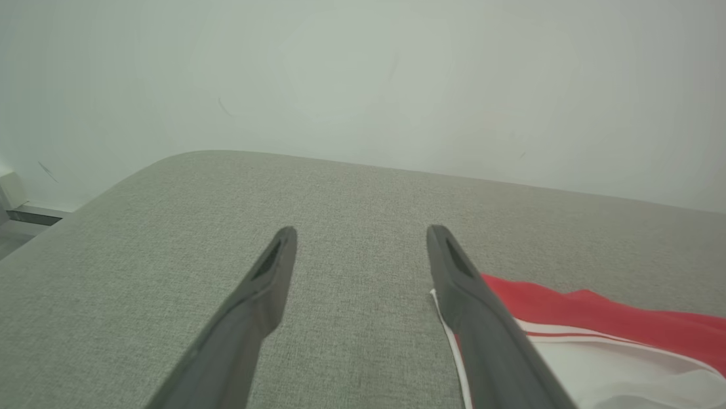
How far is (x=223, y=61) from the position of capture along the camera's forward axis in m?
0.56

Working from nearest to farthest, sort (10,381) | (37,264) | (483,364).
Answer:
(483,364) → (10,381) → (37,264)

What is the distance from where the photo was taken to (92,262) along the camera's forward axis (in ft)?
0.80

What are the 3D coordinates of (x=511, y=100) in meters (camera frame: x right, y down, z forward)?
(0.265, -0.185, 0.577)

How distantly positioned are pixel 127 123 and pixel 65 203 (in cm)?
30.6

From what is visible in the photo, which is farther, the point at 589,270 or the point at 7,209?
the point at 7,209

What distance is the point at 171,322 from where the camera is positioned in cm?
20.2

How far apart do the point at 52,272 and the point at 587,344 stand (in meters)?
0.41

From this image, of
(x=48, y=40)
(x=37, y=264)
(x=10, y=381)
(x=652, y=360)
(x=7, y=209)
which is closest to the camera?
(x=10, y=381)

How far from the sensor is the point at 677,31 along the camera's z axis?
0.51 metres

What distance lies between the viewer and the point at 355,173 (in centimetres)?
42.4

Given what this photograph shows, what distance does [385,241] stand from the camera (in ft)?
0.94

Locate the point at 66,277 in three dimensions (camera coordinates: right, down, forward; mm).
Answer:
(-231, 56, 231)

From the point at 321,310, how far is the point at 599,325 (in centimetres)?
20.4

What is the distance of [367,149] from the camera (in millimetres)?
631

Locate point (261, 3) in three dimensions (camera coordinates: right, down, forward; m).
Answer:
(-0.164, -0.324, 0.524)

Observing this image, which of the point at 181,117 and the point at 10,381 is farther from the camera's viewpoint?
the point at 181,117

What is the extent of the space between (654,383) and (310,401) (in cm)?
22.1

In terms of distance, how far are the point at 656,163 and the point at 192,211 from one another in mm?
795

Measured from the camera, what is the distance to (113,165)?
666mm

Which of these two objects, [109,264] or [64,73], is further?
[64,73]

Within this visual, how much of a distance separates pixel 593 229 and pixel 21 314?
0.52 metres

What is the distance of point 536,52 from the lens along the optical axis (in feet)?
1.77
